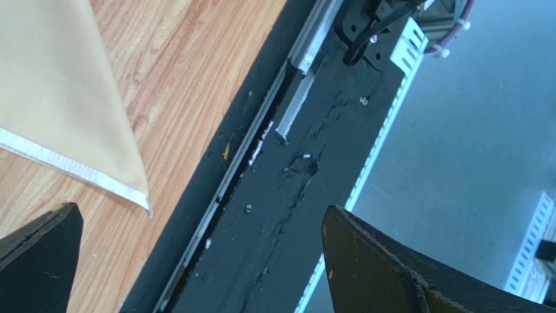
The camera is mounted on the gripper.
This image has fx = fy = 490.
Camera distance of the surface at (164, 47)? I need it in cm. 32.9cm
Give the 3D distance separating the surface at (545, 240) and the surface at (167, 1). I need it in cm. 65.2cm
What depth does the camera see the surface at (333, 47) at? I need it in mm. 433mm
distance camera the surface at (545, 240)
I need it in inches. 29.4in
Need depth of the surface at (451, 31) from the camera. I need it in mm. 529mm
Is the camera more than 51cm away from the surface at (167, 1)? Nope
